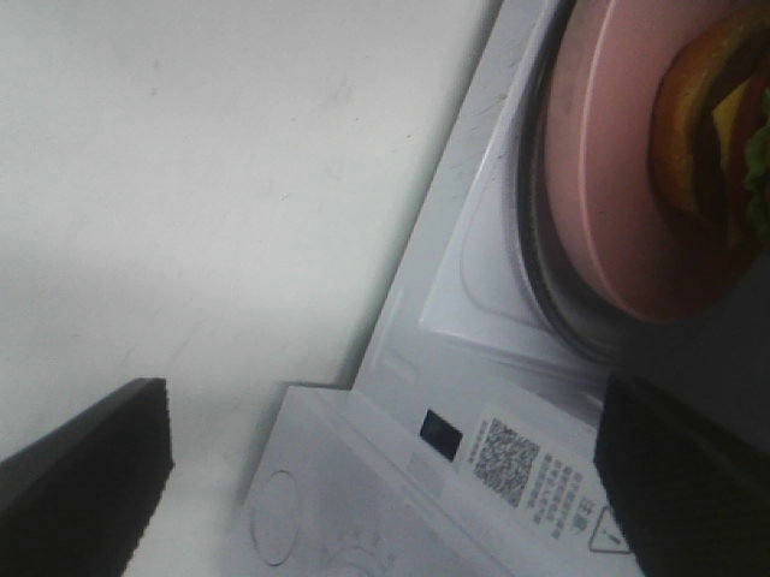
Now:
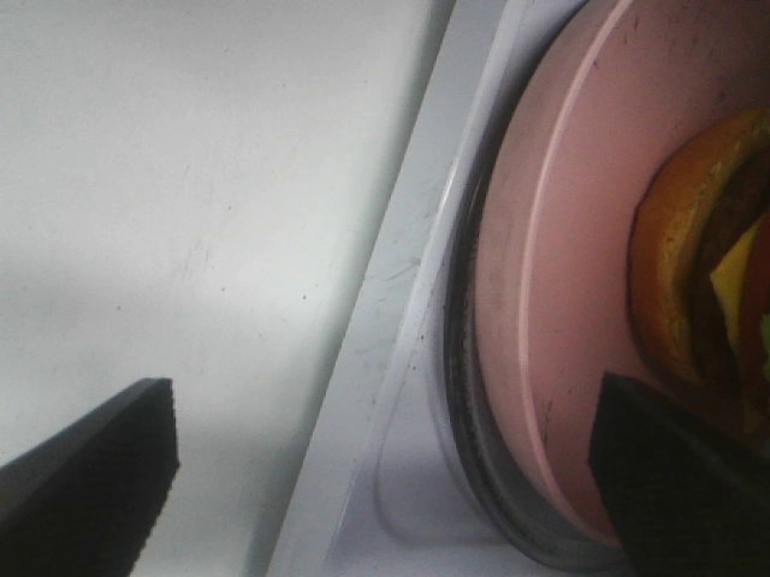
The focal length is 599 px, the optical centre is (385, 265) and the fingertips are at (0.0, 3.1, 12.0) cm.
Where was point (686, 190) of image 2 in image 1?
[700, 58]
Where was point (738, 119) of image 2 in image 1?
[743, 11]
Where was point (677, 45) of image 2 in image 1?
out of view
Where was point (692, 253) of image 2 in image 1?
[700, 105]
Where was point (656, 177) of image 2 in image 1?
[678, 56]
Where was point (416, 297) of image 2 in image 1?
[501, 123]
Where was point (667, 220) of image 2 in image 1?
[684, 81]
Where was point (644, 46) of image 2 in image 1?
out of view
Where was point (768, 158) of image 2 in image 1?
[763, 37]
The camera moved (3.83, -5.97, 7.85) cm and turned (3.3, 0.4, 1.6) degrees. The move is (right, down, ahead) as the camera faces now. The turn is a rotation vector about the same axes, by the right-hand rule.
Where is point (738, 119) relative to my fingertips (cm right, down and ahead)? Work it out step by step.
Same point in image 1: (743, 11)
Lens distortion: small
With the camera's turn undone = (743, 11) rotated by (-3.3, -0.4, -1.6) degrees = (723, 42)
Parallax in y = 42 − 119 = -77 px
Pixels from centre = 42 − 265 = -223 px
Depth = (focal length × move down − pixels from centre × move ahead) ÷ parallax = (599 × (-5.97) − (-223) × 7.85) ÷ (-77) = (-3576.03 − (-1750.55)) ÷ (-77) = -1825.48 ÷ (-77) = 23.7 cm
Right of the camera ≈ 13.7 cm
Down from the camera ≈ -5.7 cm
From the fingertips = (right, down, depth) − fingertips = (13.7, -5.7, 23.7) − (0.0, 3.1, 12.0) = (13.7, -8.8, 11.7) cm
Would closing now pinch that exact spot? no
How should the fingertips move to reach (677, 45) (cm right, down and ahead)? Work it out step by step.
Same point in image 1: out of view, so can't triangulate
Depth ≈ 23.5 cm
Right of the camera ≈ 11.3 cm
Down from the camera ≈ -8.5 cm
From the fingertips = (right, down, depth) − fingertips = (11.3, -8.5, 23.5) − (0.0, 3.1, 12.0) = (11.3, -11.6, 11.5) cm
Would closing now pinch that exact spot? no
